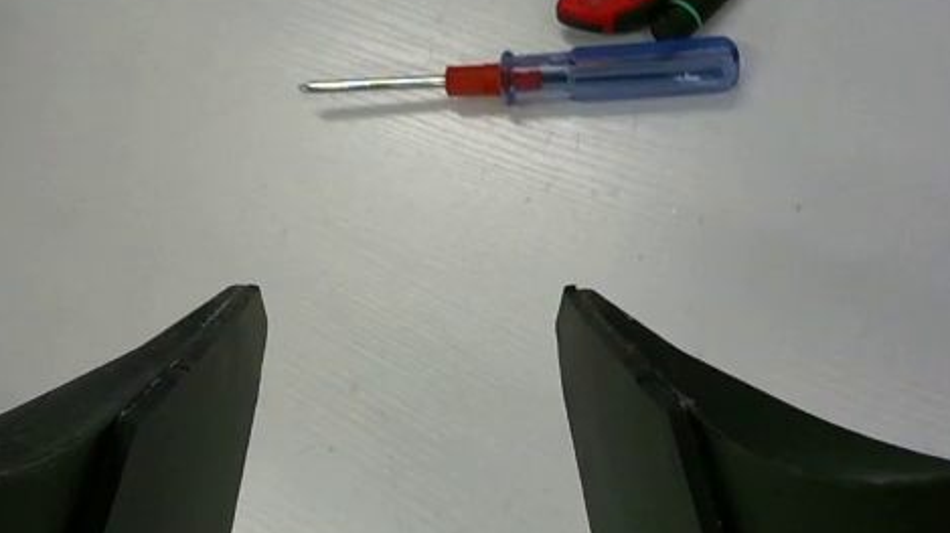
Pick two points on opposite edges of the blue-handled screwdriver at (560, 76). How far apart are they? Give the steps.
True size ≈ 16.1 cm
Edge pixels: (362, 93), (739, 62)
Size in pixels = √((739 − 362)² + (93 − 62)²) = 378 px
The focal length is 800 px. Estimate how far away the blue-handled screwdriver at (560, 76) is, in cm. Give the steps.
Distance from the camera = focal length × true size ÷ size in pixels = 800 × 16.1 ÷ 378 = 34.1 cm
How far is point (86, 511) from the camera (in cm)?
7.3
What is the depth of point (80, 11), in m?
0.429
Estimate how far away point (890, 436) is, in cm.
27.7
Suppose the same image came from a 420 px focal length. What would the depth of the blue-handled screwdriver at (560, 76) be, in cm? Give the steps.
Distance from the camera = focal length × true size ÷ size in pixels = 420 × 16.1 ÷ 378 = 17.9 cm
